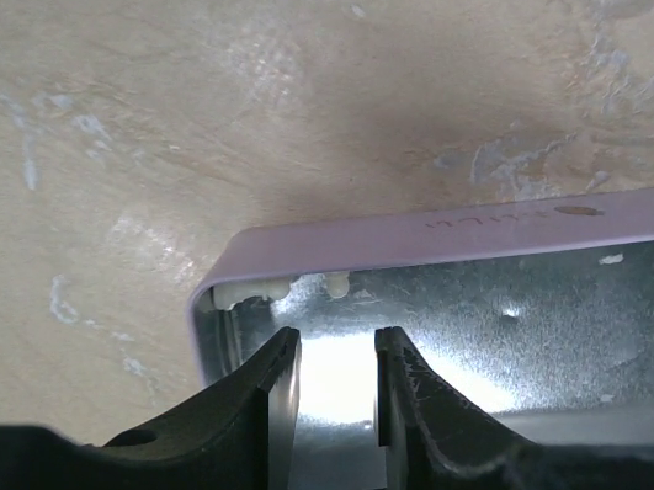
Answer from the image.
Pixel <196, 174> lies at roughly 18.4 centimeters from the camera.
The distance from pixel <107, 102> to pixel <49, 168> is 3.0 centimeters.
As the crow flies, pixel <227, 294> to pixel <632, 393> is 16.2 centimeters.
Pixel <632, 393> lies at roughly 20.0 centimeters from the camera.
